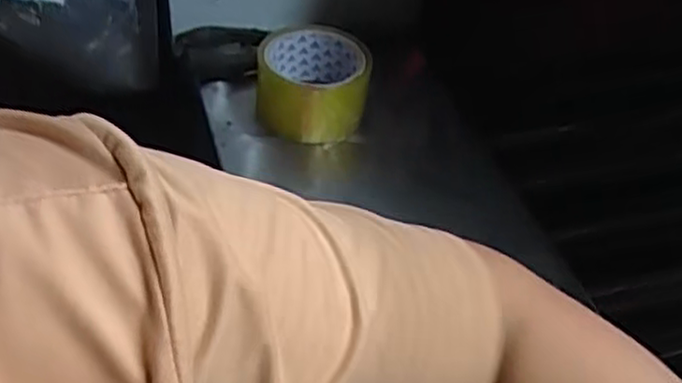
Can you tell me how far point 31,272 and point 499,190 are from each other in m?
0.634

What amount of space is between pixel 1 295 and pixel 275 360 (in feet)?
0.292

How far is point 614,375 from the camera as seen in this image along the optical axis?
312 mm

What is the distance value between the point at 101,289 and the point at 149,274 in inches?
0.53

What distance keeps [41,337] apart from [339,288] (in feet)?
0.356

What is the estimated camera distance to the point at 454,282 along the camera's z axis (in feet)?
1.052

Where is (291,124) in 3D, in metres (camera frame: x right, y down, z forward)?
(-0.042, -0.057, 0.622)

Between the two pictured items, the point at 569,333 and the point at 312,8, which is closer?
the point at 569,333

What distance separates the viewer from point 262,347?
236 mm

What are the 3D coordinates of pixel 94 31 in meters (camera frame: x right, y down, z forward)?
(-0.192, -0.125, 0.573)

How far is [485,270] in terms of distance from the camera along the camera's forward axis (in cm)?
33.5

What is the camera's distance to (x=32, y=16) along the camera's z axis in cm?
60.8

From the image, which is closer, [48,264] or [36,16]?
[48,264]

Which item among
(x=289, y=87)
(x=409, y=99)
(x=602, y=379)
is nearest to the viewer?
(x=602, y=379)

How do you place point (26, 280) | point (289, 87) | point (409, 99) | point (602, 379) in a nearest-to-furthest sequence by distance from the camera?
point (26, 280) < point (602, 379) < point (289, 87) < point (409, 99)

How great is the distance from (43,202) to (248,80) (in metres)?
0.456

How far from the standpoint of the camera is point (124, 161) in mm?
219

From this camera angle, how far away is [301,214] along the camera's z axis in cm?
27.6

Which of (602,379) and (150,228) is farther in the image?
(602,379)

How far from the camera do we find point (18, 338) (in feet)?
0.617

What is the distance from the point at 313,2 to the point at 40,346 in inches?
26.93

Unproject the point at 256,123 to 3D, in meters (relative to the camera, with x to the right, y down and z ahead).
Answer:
(-0.075, -0.061, 0.649)

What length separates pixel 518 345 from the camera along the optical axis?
1.054 ft
